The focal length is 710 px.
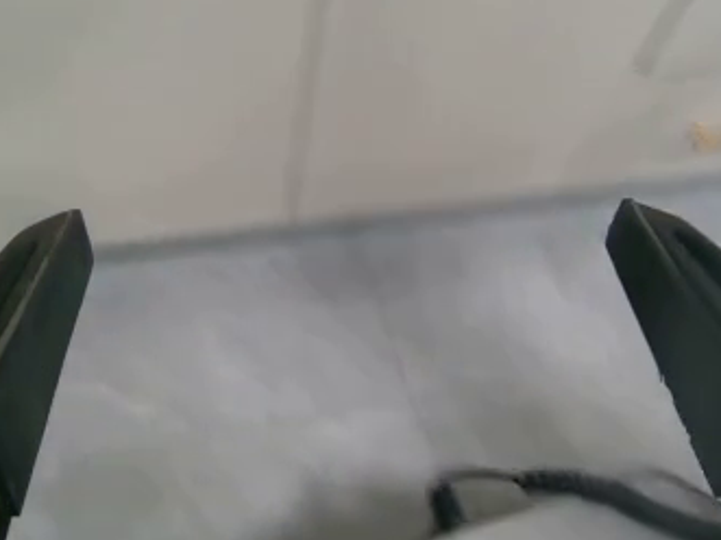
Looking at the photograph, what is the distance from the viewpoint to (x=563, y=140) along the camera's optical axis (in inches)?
38.27

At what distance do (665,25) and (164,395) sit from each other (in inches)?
29.52

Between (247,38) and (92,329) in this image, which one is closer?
(247,38)

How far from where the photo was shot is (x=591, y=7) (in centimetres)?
77.8

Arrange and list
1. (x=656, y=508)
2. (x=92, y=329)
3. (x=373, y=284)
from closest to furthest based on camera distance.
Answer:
(x=656, y=508)
(x=92, y=329)
(x=373, y=284)

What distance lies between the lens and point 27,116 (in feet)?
2.136

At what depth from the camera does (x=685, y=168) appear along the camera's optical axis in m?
1.149

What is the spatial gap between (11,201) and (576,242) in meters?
0.825

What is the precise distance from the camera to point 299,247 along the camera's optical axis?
1.031 m

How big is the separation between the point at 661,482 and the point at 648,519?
45 millimetres

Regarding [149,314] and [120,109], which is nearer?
[120,109]

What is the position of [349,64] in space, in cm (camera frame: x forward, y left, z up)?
(73.4, 1.3, 21.6)

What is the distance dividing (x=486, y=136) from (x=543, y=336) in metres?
0.301

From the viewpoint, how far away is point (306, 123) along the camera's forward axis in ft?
2.581

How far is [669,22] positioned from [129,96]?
2.043 ft

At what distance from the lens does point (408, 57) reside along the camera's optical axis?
752 millimetres

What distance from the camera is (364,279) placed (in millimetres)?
1021

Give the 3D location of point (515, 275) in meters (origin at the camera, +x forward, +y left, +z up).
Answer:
(1.075, -0.228, -0.008)

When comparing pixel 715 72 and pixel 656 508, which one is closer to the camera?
pixel 656 508

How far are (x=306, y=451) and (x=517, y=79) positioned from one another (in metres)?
0.514

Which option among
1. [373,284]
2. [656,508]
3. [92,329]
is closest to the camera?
[656,508]

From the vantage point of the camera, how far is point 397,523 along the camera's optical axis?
2.721 ft

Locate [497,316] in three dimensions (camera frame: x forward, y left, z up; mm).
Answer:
(1024, -193, -67)
